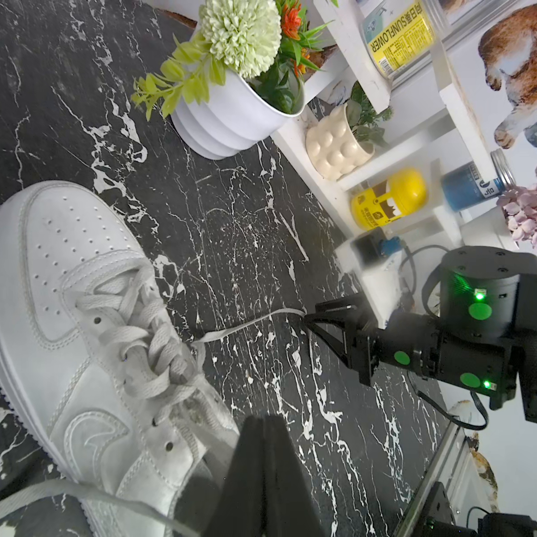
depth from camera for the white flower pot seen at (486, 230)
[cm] Approximately 45.4 cm.
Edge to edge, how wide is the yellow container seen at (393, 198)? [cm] Approximately 6.4 cm.
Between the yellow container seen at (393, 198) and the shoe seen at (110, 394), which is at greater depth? The yellow container.
